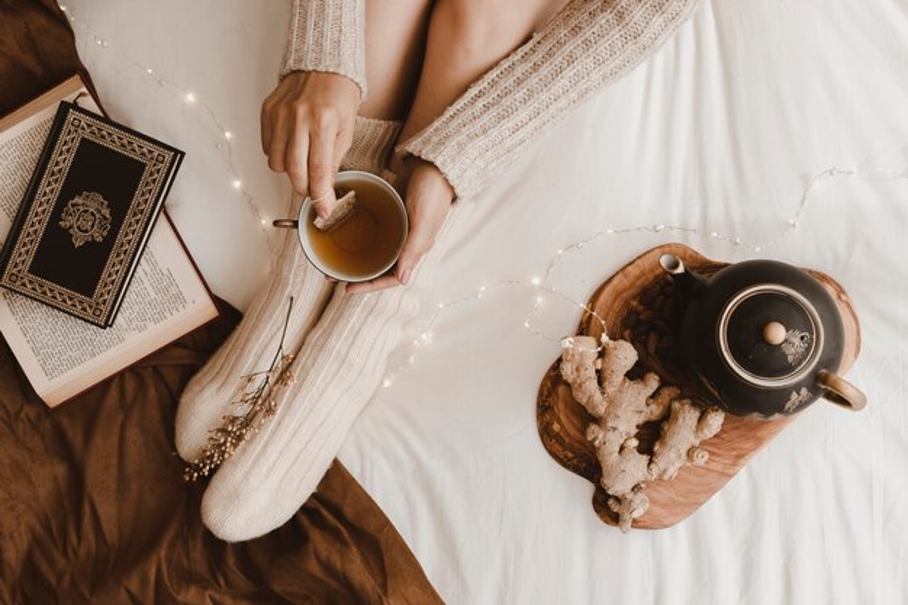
<question>nearer the camera? the black teapot at (762,337) or the round wooden tray at (656,348)</question>
<answer>The black teapot.</answer>
<question>I need the length of the dried flower sprig at (245,411). Answer in cm.</question>
<answer>About 20.4cm.</answer>
<question>How far back from the lens is the white mug of tea at (356,229)? Answer in cm.</question>
<answer>About 73.1cm.</answer>
<question>How far apart are the ginger root at (628,418) and the black teapot at (762,337) in real space, point to point? Answer in cm.</question>
<answer>About 15.2cm.</answer>
<question>Edge to edge, how wide is the round wooden tray at (656,348)? Answer in cm.</question>
<answer>About 21.3cm.</answer>
<question>Need the black teapot at (762,337)'s length. Answer in cm.</question>
<answer>About 20.2cm.</answer>
